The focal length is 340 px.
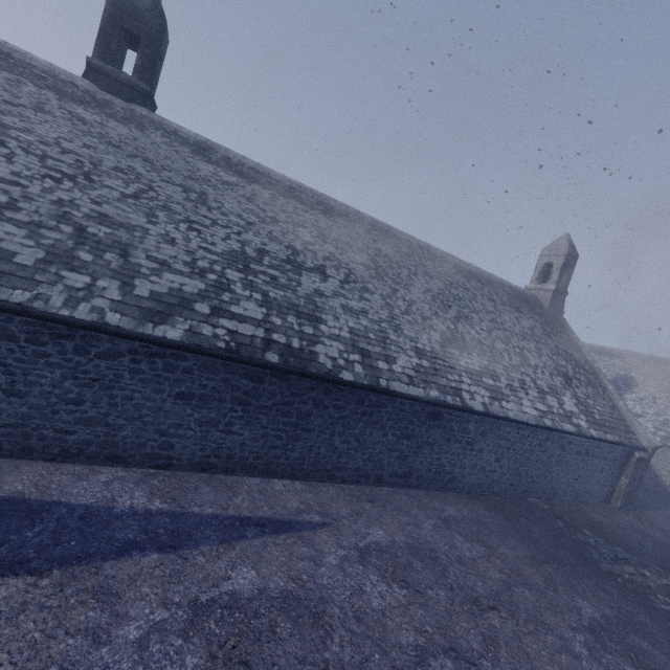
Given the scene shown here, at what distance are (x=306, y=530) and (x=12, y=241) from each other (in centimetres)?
810

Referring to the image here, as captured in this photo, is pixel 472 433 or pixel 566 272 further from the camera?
pixel 566 272

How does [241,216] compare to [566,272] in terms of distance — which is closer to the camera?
[241,216]

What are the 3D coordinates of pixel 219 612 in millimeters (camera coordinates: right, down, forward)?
(-1598, 3841, 4629)

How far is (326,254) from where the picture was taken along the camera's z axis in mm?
11672

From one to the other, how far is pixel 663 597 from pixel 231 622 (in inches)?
436

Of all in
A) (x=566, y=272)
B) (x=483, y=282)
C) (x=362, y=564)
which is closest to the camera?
(x=362, y=564)

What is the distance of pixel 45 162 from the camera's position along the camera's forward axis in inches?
318

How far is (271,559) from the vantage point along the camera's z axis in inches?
230

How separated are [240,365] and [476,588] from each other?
6745mm

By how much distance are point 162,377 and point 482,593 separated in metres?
7.82

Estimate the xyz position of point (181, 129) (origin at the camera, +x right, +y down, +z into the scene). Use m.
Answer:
(-5.40, -7.24, 11.80)

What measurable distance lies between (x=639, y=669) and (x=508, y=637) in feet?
8.42

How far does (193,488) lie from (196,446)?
880 millimetres

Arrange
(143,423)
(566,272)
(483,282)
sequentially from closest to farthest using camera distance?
(143,423) < (483,282) < (566,272)

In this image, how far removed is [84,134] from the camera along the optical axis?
9438mm

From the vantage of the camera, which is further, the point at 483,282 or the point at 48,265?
the point at 483,282

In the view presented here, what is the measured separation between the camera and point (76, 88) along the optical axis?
10.4m

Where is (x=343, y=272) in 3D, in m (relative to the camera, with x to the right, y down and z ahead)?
(0.31, -2.14, 11.49)

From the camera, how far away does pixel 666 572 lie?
10133 mm

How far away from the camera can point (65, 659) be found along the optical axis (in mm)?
3609

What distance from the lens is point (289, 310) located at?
356 inches

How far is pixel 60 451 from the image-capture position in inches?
259
